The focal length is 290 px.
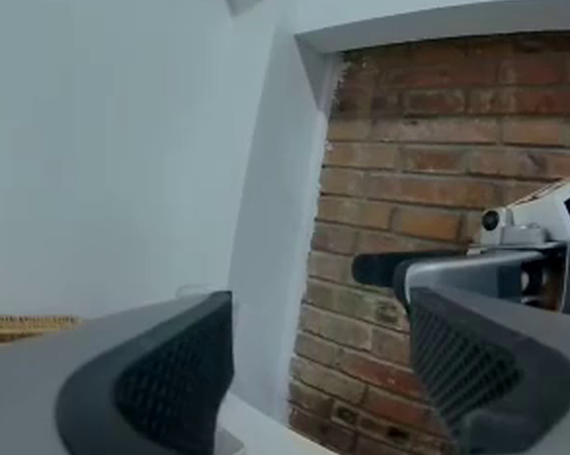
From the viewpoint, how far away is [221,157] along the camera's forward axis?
1.697ft

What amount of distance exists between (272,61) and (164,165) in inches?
10.72

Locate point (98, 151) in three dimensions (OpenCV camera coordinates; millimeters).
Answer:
(-299, -107, 426)

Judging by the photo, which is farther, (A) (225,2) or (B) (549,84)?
(A) (225,2)

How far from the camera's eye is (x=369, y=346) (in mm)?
548

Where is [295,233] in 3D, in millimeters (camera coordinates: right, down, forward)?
(22, 13, 618)

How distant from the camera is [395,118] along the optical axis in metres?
0.52

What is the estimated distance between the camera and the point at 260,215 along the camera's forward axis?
0.53 metres

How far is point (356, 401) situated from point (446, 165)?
0.49 metres

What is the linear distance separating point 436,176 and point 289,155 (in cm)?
28.1

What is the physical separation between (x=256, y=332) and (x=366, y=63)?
1.990ft

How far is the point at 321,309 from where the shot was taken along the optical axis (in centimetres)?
61.3

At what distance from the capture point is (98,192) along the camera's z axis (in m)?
0.44

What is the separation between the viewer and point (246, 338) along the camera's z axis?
1.835ft

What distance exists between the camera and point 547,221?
0.515 feet

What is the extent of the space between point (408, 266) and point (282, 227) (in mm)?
439

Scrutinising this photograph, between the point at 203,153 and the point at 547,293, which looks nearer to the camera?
the point at 547,293

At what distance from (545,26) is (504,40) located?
0.10 metres

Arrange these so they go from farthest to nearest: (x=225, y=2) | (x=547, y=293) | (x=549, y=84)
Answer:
(x=225, y=2) > (x=549, y=84) > (x=547, y=293)

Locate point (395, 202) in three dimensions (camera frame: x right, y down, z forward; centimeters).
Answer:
(20.5, -4.3, 52.6)

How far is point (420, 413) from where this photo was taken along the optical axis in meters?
0.48

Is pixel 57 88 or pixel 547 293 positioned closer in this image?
pixel 547 293

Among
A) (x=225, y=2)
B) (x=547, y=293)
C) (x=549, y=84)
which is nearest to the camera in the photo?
(x=547, y=293)
